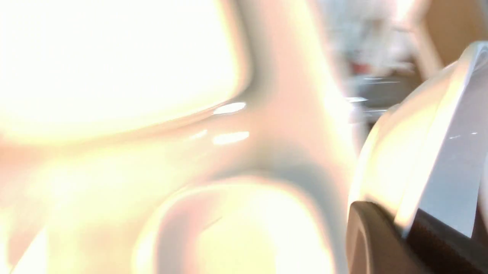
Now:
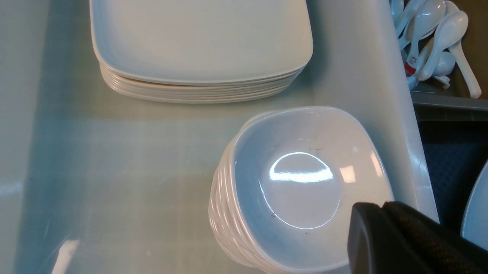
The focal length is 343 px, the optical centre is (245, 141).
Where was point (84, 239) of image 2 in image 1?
out of view
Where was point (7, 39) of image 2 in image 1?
out of view
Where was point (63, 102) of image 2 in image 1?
out of view
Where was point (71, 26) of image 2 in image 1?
out of view
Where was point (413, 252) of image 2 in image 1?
on the gripper
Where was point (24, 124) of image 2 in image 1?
out of view
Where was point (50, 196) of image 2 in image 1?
out of view
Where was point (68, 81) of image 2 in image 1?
out of view
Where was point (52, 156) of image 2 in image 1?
out of view
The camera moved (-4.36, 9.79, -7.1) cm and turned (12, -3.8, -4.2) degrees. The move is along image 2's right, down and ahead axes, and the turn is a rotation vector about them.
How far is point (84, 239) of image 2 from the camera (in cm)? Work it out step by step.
Match in image 1: out of view, so can't triangulate
Depth by eye ≈ 35.6 cm
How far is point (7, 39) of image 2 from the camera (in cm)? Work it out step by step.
Match in image 1: out of view, so can't triangulate
Depth by eye ≈ 41.0 cm
